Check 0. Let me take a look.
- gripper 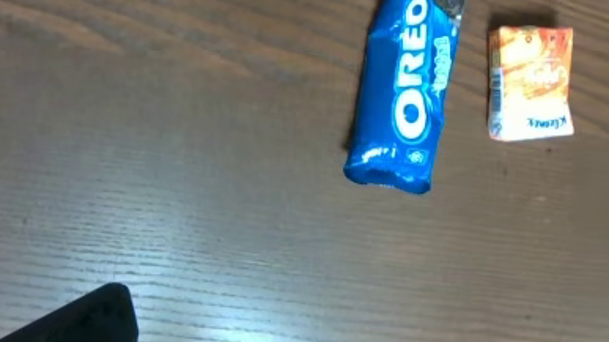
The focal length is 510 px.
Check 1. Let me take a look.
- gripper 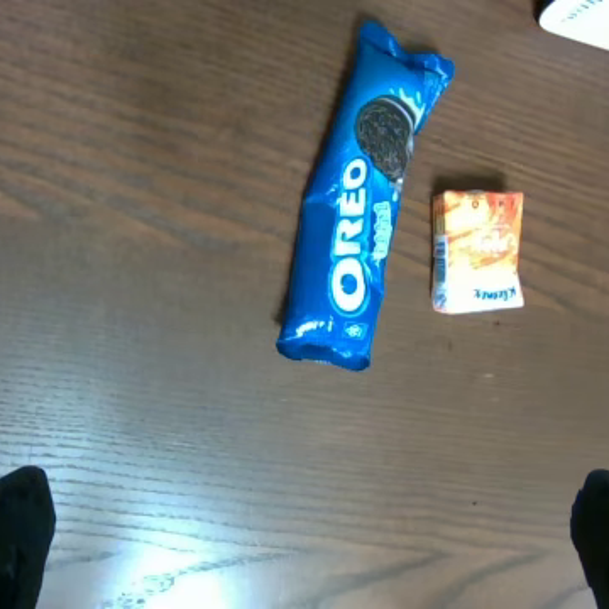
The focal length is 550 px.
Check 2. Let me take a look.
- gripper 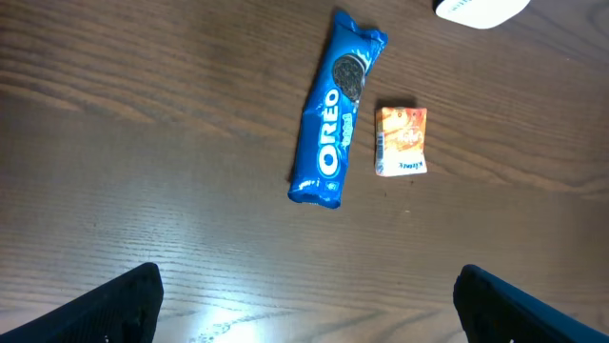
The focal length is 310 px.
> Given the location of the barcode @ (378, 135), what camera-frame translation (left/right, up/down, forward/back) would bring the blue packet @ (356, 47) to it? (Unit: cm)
2.9 right, 8.5 down and 2.8 forward
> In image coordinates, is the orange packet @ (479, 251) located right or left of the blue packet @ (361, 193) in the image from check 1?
right
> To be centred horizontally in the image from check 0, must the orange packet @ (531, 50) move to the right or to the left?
left
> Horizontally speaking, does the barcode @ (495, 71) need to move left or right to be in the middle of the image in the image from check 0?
left
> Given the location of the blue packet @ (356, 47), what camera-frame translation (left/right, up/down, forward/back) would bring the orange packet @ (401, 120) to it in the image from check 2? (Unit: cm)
5.1 left, 7.0 up and 2.1 back
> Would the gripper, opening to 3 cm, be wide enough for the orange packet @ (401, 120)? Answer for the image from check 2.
No.
